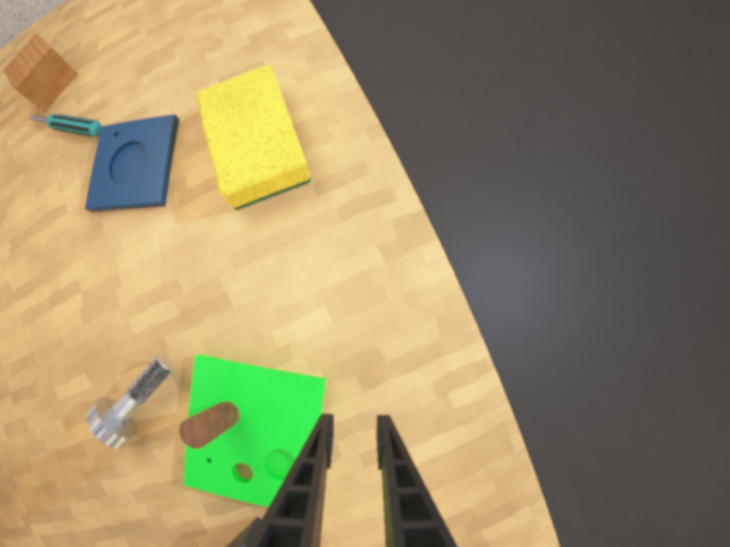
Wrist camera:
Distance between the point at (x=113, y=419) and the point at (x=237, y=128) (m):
0.219
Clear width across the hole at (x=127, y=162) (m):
0.038
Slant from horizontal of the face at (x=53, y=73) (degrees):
90
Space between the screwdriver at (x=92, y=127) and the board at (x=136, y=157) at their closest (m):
0.004
